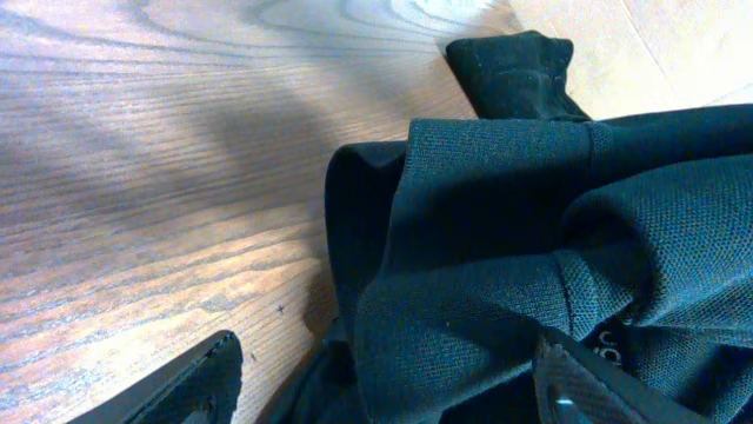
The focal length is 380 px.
The side offset from the fingertips to the black cloth at (513, 223) works out to 5 cm right.
Judging by eye, the black cloth at (513, 223) is 13 cm from the camera.
For pointing at the black cloth at (513, 223), the required shift in the wrist image is up.
